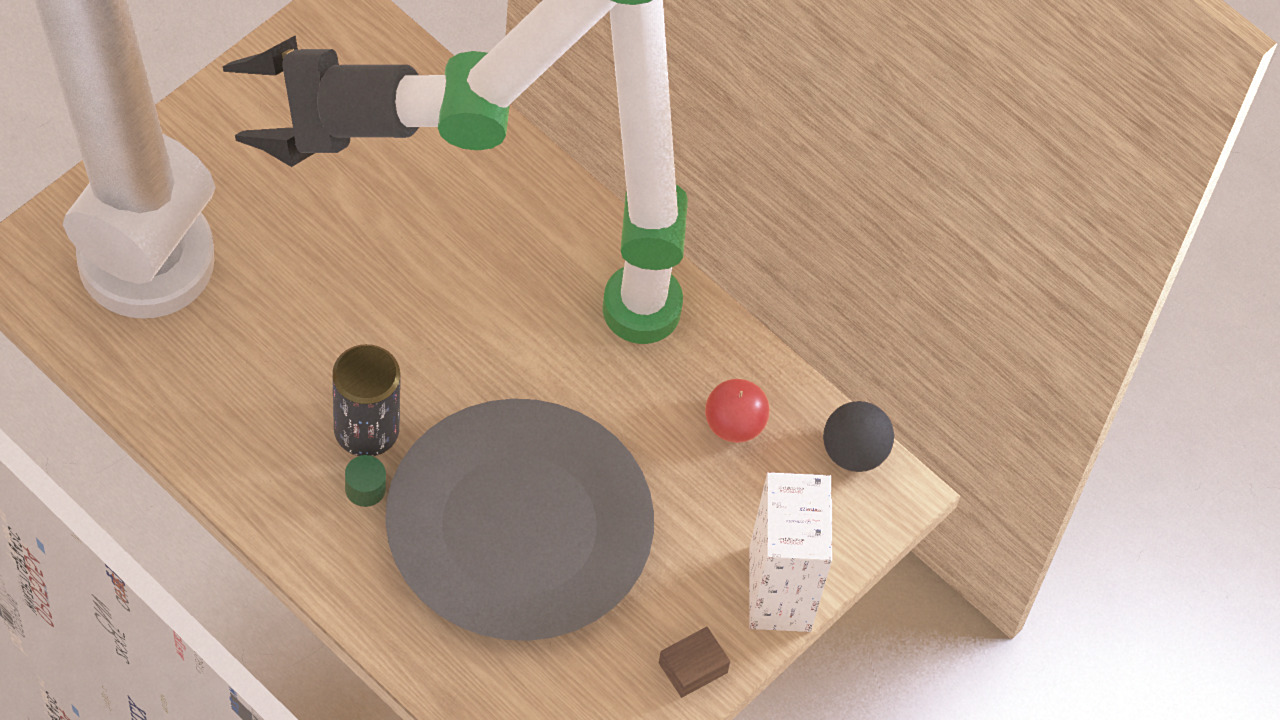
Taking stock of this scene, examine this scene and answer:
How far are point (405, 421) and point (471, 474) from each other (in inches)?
3.55

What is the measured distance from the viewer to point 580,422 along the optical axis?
3.216m

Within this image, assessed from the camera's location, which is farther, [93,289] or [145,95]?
[93,289]

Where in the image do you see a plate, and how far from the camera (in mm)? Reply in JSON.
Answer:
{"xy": [519, 519], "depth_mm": 3176}

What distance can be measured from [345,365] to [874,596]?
3.704 feet

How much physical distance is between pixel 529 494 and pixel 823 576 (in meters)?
0.333

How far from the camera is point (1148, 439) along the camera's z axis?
417.1cm

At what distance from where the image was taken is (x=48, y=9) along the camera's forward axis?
2.873 meters

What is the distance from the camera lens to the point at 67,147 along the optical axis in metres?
4.265

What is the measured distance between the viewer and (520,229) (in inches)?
131.59

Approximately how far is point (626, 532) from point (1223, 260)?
1.429 metres

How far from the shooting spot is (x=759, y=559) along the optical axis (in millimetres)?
3073

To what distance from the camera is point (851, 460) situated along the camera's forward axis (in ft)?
10.458

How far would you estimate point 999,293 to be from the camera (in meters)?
3.495

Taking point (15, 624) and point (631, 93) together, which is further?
point (15, 624)

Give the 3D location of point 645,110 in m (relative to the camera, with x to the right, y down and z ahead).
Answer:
(0.005, -0.229, 2.936)

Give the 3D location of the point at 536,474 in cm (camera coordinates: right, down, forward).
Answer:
(-10.4, 11.5, 320.1)

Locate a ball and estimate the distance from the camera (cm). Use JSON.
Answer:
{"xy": [858, 436], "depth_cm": 317.7}
